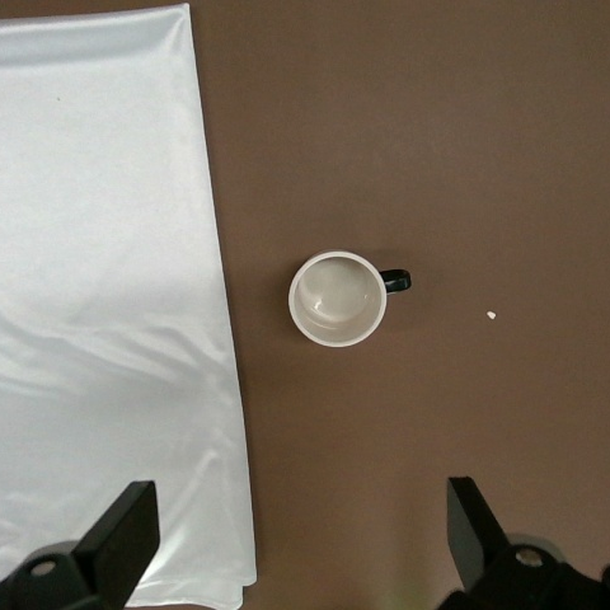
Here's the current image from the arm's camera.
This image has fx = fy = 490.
1. Would you say the cup is left or right of the gripper?
A) right
B) left
A
2. Up or down, going by the wrist camera, to point the end effector at the cup?
A) down
B) up
B
